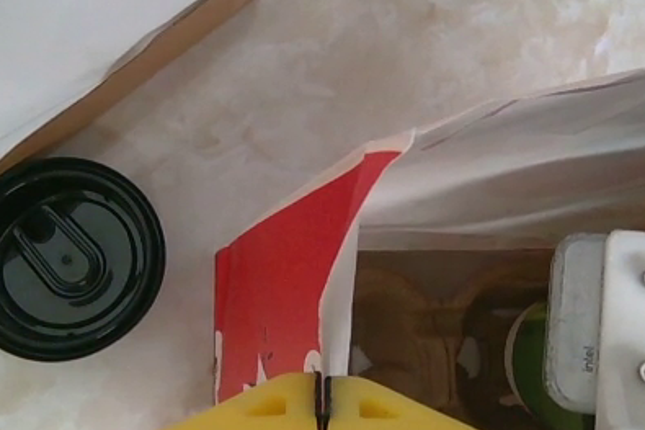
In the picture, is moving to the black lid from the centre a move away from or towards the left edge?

towards

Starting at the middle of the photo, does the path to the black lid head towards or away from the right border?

away from

